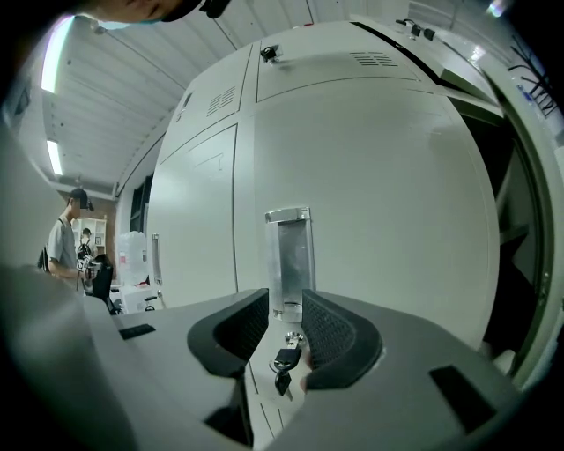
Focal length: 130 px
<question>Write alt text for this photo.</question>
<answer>A wide-angle view past dark gripper fingers of a tall pale metal cabinet, with people in the background at left.</answer>
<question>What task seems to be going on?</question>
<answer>The gripper seems to be working at a large pale metal cabinet, perhaps to open or close it or handle its keys.</answer>
<question>depth of the silver metal handle at <289, 260>
Give it in inches. Format: JSON</question>
<answer>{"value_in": 4.6}</answer>
<question>Depth-wise, which is further back, the surface at <200, 299> or the surface at <365, 144>? Format: JSON</question>
<answer>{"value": "surface at <200, 299>"}</answer>
<question>The silver metal handle at <289, 260> is how far from the pale grey metal locker door at <380, 219>, in inches? Format: JSON</question>
<answer>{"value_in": 3.3}</answer>
<question>What's the depth of the pale grey metal locker door at <380, 219> in this frame, in inches? Format: JSON</question>
<answer>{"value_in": 3.7}</answer>
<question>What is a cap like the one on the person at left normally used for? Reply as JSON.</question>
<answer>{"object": "cap", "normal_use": "worn on the head, often to shade the eyes"}</answer>
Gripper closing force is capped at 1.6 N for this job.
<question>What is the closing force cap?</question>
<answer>The gripper's closing force is capped at 1.6 N.</answer>
